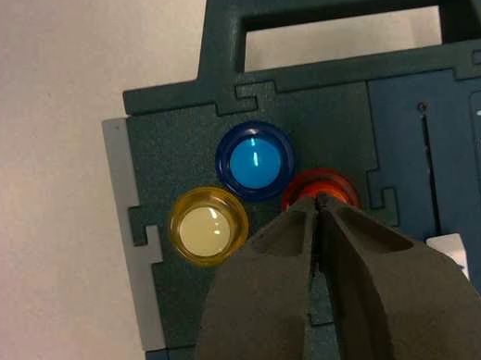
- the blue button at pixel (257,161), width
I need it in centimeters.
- 2.0 cm.
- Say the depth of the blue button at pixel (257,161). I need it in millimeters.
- 156 mm.
